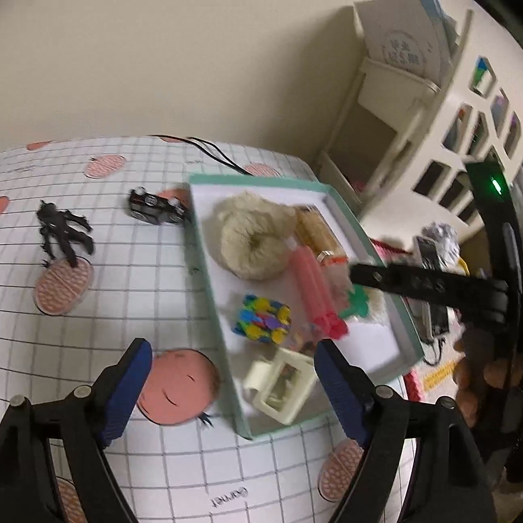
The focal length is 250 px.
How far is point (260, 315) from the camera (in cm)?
19.7
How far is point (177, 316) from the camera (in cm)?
22.0
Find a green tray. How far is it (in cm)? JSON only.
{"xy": [369, 246], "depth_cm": 30.3}
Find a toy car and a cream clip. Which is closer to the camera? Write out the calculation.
Toy car: pixel (157, 207), depth: about 25.4 cm
Cream clip: pixel (281, 386), depth: about 18.2 cm
Comparison: 18.2 < 25.4
Closer to the camera: cream clip
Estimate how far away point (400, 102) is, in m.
0.271
